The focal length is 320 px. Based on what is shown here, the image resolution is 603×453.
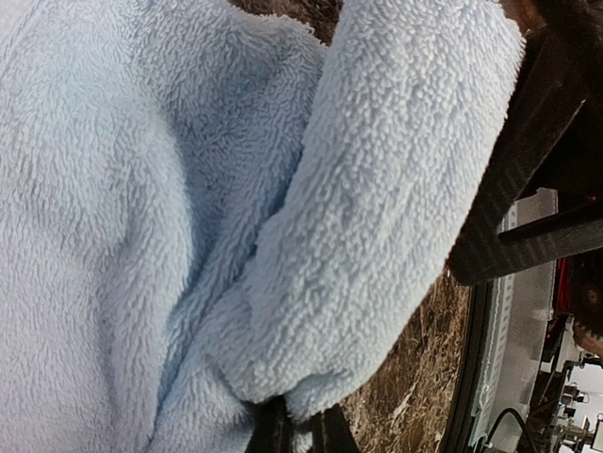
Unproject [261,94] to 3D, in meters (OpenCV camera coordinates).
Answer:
(-0.010, -0.040, 0.091)

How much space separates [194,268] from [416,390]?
0.170 meters

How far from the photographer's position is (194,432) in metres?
0.074

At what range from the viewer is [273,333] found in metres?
0.068

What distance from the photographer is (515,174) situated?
6.6cm

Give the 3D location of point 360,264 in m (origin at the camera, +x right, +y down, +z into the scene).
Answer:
(0.013, 0.007, 0.063)

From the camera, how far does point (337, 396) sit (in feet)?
0.242

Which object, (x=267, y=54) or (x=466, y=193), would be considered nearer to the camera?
(x=466, y=193)

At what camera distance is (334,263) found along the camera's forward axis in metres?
0.063

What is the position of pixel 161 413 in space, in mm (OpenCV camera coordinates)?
(-37, 52, 76)

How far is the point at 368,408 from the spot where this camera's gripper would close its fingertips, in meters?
0.080

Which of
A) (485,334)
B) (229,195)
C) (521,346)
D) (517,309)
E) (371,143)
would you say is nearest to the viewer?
(371,143)

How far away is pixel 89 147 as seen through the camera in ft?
0.223

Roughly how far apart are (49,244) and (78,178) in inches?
0.72

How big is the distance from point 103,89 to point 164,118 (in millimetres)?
20

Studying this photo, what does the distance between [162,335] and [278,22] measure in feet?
0.335

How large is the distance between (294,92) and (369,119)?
0.039 metres

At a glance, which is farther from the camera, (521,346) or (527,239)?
(521,346)

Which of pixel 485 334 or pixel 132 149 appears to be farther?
pixel 485 334

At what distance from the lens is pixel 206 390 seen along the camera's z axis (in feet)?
0.246

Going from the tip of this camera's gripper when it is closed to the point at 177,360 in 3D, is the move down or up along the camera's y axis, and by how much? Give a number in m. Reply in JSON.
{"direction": "up", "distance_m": 0.018}

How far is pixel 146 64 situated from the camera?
3.09 inches

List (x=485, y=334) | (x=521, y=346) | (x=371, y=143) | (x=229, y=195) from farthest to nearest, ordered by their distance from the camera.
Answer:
(x=521, y=346) → (x=485, y=334) → (x=229, y=195) → (x=371, y=143)

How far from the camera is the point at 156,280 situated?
76 mm

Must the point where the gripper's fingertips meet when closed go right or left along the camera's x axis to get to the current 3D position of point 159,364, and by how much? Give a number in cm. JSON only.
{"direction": "left", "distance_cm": 3.8}

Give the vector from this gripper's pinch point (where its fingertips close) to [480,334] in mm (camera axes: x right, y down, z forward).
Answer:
(165, 41, 153)
